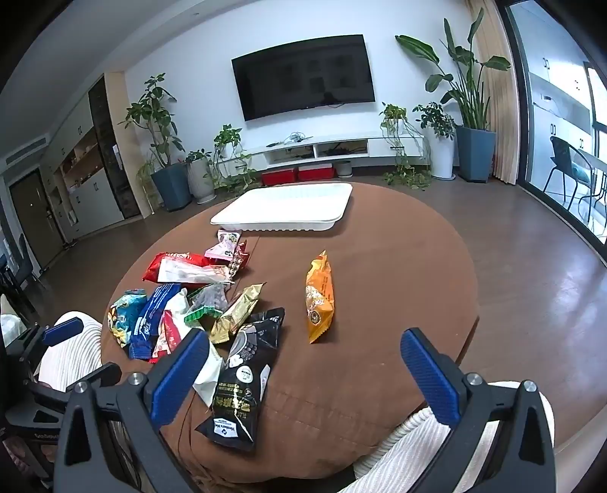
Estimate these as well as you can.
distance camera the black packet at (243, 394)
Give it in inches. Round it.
6 inches
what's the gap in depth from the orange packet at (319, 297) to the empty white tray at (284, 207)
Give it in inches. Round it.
11 inches
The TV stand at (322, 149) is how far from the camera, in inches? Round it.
87 inches
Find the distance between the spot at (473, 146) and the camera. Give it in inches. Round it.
64 inches
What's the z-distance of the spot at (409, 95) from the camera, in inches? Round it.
71 inches
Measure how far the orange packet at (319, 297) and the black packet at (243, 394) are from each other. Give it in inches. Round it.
5 inches
